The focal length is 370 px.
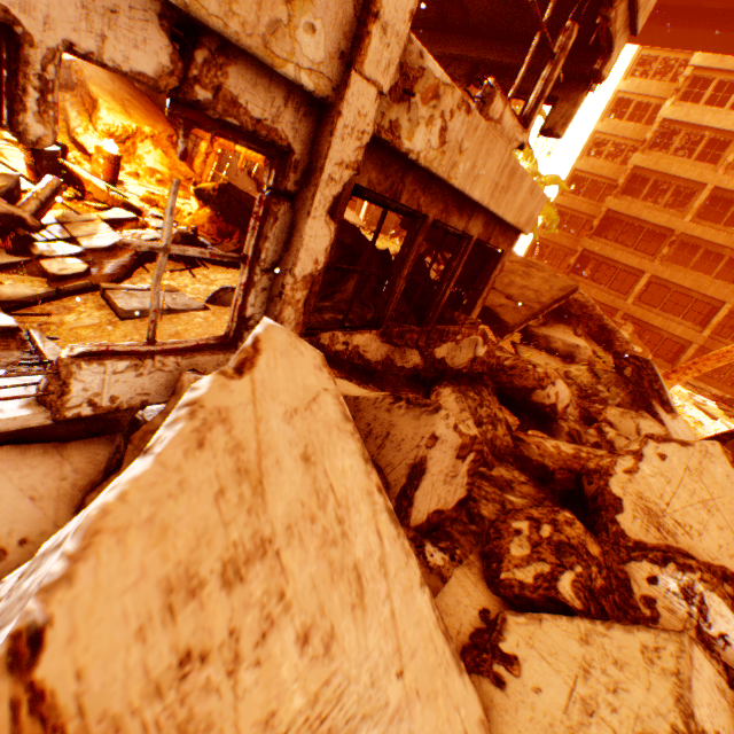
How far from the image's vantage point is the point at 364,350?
13.9 feet

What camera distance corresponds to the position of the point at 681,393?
2148cm

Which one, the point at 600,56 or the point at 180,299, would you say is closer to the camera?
the point at 180,299

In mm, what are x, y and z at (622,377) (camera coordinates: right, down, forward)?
(4943, 211, 7109)

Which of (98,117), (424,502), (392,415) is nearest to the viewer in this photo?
(392,415)

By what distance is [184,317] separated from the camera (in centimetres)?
467

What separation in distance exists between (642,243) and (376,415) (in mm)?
44868

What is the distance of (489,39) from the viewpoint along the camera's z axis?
22.8ft

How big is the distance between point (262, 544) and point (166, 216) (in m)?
2.01

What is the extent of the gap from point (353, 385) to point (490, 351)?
219 cm

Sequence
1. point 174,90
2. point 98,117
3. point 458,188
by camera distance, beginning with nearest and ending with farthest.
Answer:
point 174,90
point 458,188
point 98,117

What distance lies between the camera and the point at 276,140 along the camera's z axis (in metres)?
2.45

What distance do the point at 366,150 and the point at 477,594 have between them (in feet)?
12.1

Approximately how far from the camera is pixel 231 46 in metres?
1.99

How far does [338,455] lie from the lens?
2.08m

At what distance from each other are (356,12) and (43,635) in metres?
3.37

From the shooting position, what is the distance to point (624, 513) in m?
3.37

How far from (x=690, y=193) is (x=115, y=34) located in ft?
124

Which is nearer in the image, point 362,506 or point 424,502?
point 362,506

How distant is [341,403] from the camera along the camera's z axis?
2.26 m

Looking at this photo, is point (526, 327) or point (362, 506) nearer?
point (362, 506)

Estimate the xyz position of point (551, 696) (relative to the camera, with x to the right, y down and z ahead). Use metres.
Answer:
(1.05, 1.89, 2.10)

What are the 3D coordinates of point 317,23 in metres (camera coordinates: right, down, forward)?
(-0.29, -2.01, 2.15)
